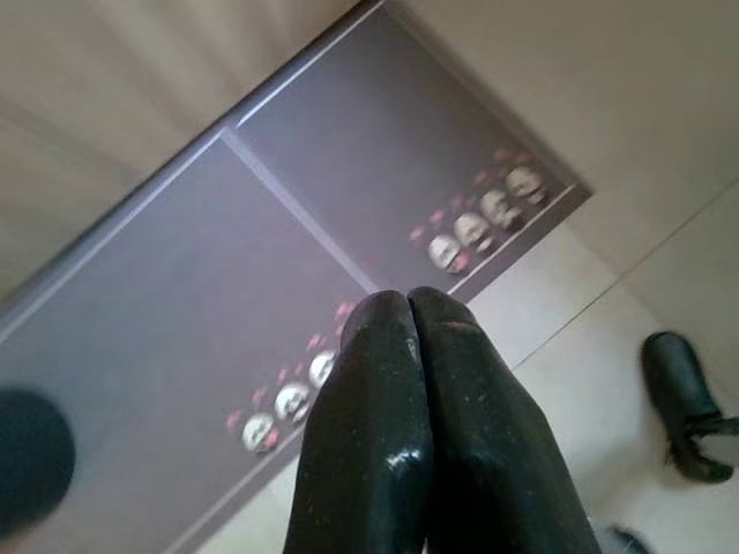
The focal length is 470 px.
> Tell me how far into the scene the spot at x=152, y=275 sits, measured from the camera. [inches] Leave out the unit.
27.6
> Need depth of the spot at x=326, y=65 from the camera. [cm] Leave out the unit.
71.8
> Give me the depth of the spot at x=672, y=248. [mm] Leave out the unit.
651
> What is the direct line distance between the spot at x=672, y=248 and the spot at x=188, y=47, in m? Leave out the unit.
0.679
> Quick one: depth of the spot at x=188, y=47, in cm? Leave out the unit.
54.6
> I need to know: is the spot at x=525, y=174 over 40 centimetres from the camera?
Yep
